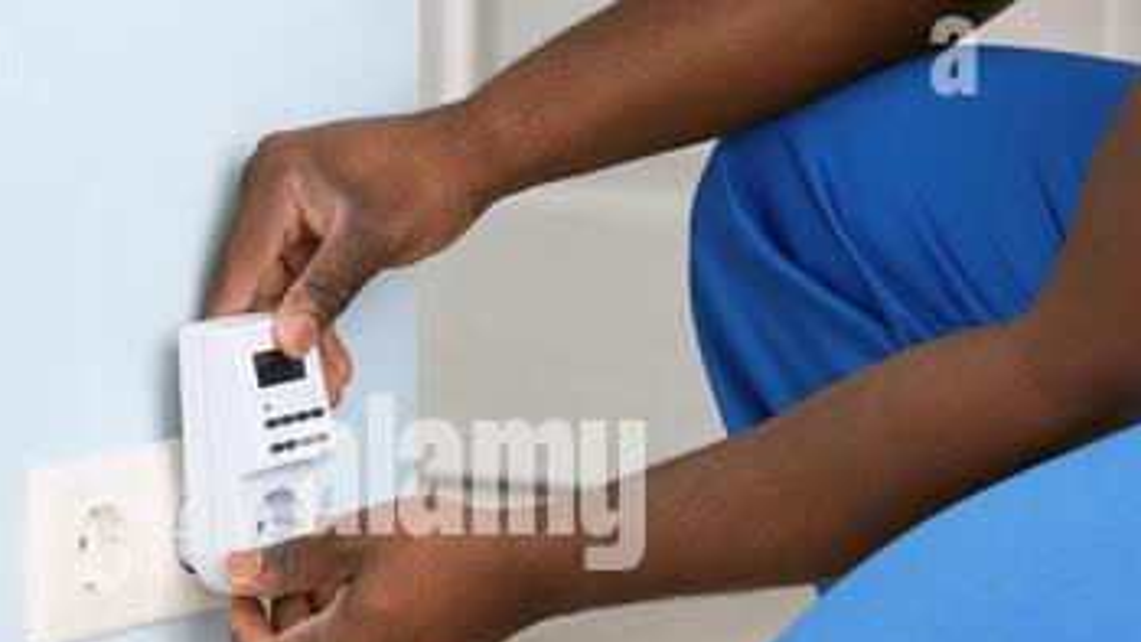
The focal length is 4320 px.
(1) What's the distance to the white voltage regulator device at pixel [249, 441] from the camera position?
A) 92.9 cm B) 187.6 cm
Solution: B) 187.6 cm
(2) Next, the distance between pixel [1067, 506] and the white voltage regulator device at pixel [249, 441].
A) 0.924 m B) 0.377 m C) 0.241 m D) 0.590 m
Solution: B) 0.377 m
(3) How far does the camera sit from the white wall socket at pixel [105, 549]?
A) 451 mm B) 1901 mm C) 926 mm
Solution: B) 1901 mm
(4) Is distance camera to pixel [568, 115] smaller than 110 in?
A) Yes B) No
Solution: A) Yes
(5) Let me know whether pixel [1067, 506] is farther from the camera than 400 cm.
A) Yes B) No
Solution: B) No
